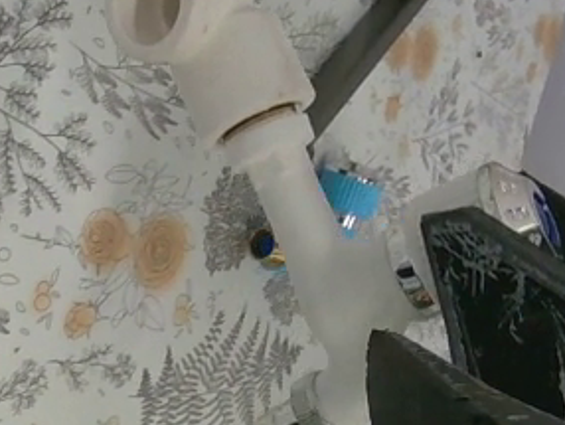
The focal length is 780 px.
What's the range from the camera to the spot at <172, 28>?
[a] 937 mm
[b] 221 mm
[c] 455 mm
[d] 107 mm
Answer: b
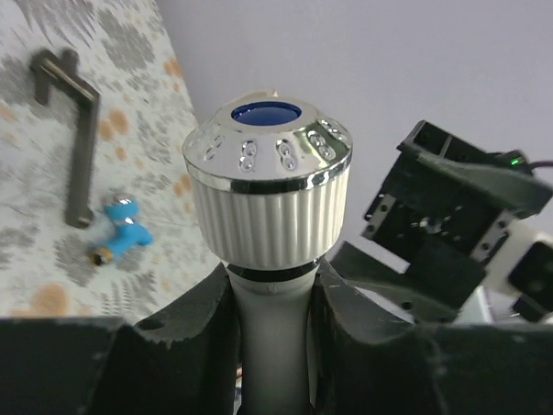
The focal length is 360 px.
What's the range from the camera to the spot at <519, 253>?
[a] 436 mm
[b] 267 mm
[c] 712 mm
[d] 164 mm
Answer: b
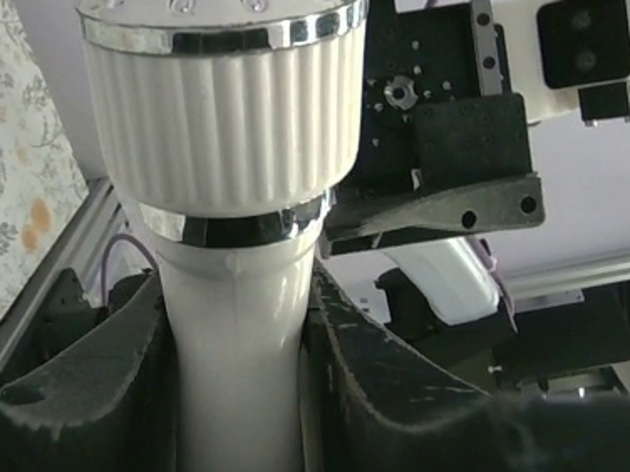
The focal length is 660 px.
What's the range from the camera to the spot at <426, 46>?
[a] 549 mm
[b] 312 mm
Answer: b
